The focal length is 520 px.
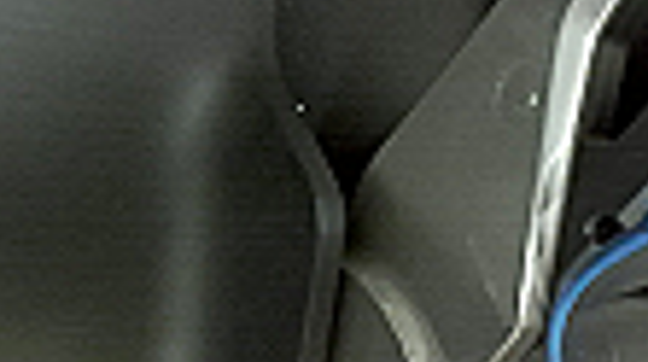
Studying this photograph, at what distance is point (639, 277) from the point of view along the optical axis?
0.157 m

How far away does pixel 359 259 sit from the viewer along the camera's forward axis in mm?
174

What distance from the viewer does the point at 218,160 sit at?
18.0 cm

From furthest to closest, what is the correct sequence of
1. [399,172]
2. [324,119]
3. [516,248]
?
[324,119]
[399,172]
[516,248]

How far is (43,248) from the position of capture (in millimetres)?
159

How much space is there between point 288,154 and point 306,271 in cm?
3.8

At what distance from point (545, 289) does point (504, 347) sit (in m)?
0.020

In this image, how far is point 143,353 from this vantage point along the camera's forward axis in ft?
0.585

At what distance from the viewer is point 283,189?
17.0 centimetres

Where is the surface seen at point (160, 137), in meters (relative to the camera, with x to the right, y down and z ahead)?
(-0.053, -0.014, 0.175)

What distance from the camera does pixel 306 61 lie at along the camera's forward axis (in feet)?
0.778

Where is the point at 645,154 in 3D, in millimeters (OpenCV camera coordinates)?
(81, -7, 127)

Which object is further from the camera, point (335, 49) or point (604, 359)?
point (335, 49)

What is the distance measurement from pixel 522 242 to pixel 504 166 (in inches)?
0.87

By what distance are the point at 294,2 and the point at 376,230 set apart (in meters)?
0.114

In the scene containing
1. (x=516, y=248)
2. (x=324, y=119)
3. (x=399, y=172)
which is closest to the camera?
(x=516, y=248)

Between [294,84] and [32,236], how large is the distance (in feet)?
0.396

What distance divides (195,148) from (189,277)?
0.044 metres

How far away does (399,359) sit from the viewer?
6.06 inches

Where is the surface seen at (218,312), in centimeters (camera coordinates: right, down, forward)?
(-3.6, 4.5, 18.0)

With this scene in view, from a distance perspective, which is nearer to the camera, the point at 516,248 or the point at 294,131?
the point at 516,248

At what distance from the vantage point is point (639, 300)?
212mm

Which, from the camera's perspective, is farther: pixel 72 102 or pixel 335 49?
pixel 335 49
